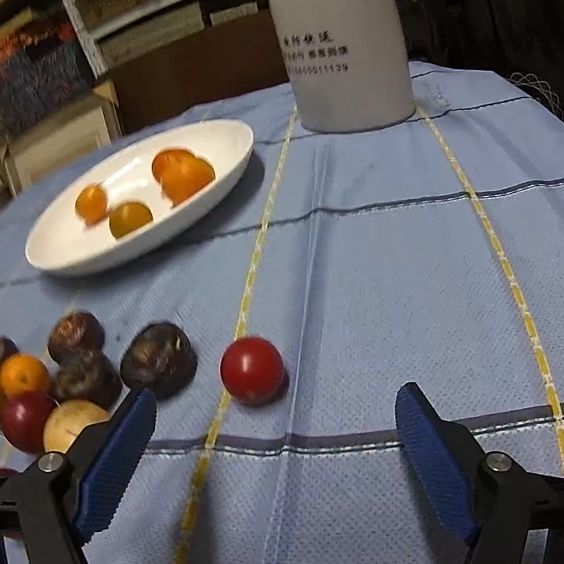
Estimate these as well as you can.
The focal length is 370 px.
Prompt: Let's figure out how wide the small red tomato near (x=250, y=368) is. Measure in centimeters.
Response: The width across the small red tomato near (x=250, y=368) works out to 2.8 centimeters.

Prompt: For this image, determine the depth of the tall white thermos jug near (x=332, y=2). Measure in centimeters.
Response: The tall white thermos jug near (x=332, y=2) appears at a camera distance of 25.8 centimeters.

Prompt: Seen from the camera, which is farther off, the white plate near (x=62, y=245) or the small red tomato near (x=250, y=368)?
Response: When the white plate near (x=62, y=245) and the small red tomato near (x=250, y=368) are compared by camera distance, the farther is the white plate.

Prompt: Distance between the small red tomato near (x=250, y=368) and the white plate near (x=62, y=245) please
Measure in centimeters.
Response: The straight-line distance between the small red tomato near (x=250, y=368) and the white plate near (x=62, y=245) is 28.8 centimeters.

